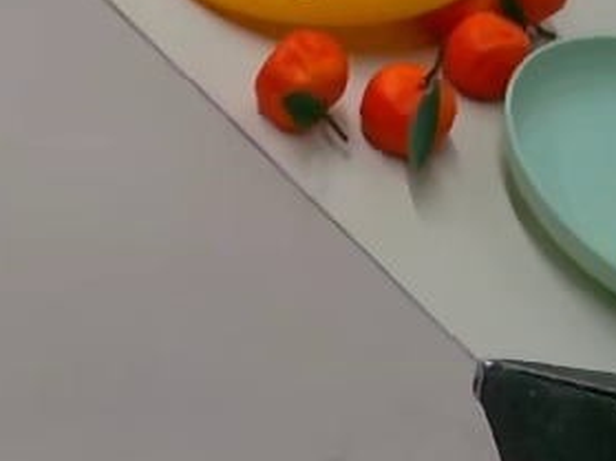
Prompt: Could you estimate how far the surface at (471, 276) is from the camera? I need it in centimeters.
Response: About 37.5 cm.

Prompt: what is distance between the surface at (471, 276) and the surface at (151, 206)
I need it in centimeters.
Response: About 13.5 cm.

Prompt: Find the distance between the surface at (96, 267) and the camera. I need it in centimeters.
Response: About 32.1 cm.

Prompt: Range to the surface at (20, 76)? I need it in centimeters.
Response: About 38.1 cm.

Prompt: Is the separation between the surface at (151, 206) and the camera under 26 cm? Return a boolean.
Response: False

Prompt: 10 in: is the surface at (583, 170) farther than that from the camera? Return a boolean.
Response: True

